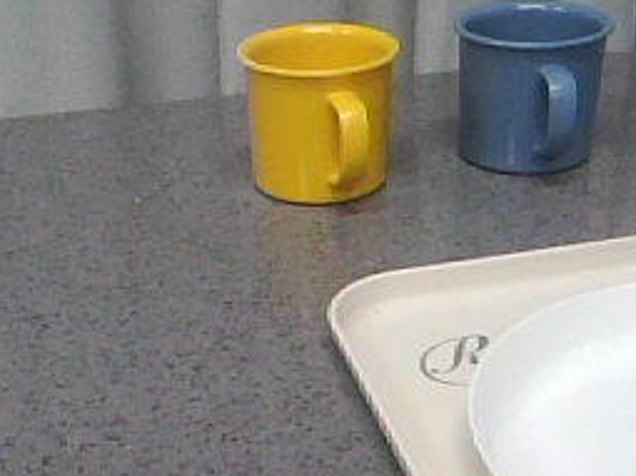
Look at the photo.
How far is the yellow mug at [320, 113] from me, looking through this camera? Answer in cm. about 56.2 centimetres
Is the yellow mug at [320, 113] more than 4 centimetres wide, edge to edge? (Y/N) Y
